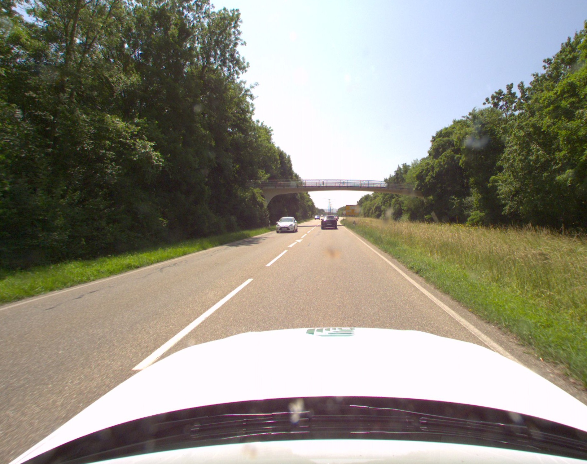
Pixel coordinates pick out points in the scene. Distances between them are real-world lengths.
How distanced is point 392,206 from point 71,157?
6610 centimetres

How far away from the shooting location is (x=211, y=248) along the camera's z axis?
15678 millimetres

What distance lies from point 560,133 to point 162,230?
72.7 feet

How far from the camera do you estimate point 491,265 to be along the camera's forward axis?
22.4 feet

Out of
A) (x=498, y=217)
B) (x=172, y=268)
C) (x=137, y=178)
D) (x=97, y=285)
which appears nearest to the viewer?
(x=97, y=285)

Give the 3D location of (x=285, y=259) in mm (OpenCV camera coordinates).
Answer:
(-218, 942, 10874)

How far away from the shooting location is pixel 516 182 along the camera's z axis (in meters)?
22.5

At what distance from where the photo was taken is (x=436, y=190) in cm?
3930

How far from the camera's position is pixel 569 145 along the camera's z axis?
44.3 ft

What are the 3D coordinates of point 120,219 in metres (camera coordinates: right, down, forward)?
(-7.74, -0.62, 14.69)

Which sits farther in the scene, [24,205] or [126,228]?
[126,228]

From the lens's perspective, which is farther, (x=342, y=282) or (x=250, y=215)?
(x=250, y=215)

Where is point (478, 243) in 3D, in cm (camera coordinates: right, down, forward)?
(505, 31, 768)

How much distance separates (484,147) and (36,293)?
118ft

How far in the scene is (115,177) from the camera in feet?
49.1

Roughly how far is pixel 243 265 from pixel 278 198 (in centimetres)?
5431

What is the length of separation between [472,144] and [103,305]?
3680cm

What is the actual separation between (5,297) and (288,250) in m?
9.02

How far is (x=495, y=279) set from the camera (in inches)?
250

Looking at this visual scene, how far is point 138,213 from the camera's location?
54.1 feet

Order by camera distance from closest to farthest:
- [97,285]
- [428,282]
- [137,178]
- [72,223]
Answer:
[428,282] → [97,285] → [72,223] → [137,178]

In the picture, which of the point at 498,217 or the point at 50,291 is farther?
the point at 498,217

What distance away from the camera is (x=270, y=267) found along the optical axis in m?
9.24
